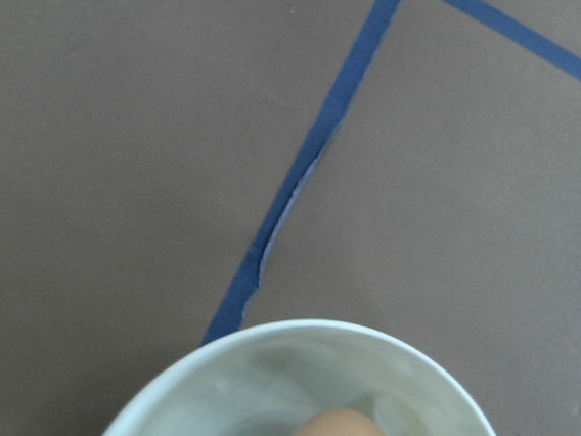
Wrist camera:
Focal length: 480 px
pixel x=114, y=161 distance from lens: 174 mm.
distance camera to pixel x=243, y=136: 182 mm.
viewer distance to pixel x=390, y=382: 164 mm.
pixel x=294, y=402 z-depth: 165 mm.
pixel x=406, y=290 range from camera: 182 mm.
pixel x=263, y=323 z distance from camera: 172 mm.
